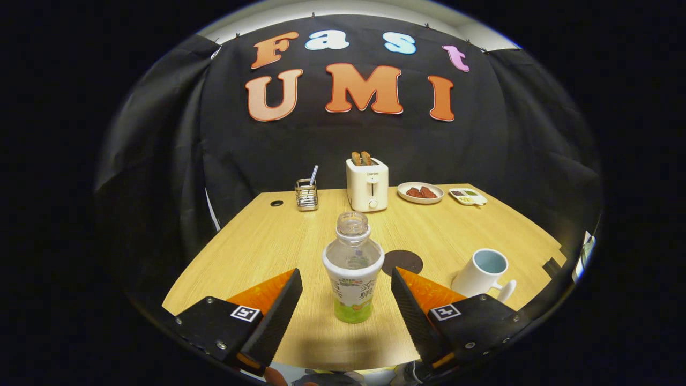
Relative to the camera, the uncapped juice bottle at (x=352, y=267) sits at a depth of 6.0 inches.
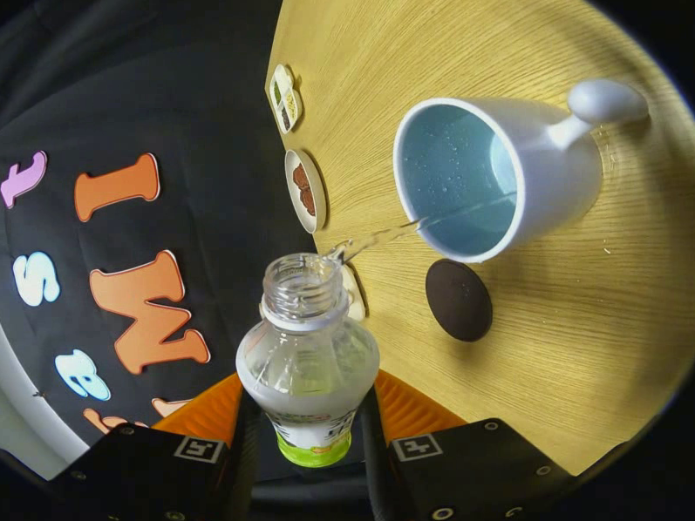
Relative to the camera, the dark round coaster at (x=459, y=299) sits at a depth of 12.6 inches.
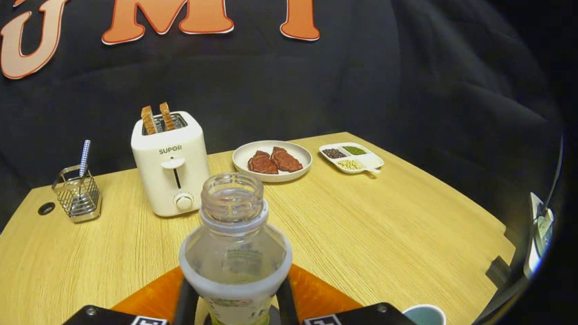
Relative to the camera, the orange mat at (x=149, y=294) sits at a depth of 3.1 inches.
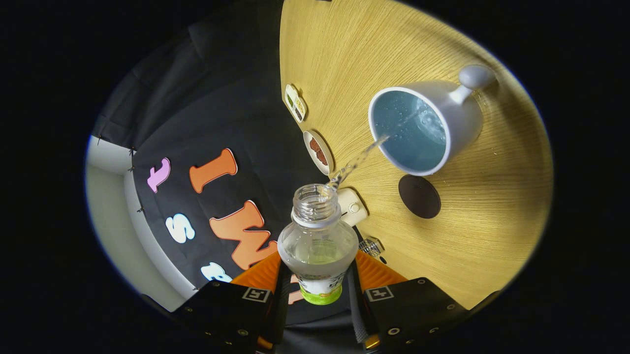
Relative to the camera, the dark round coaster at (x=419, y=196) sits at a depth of 11.2 inches.
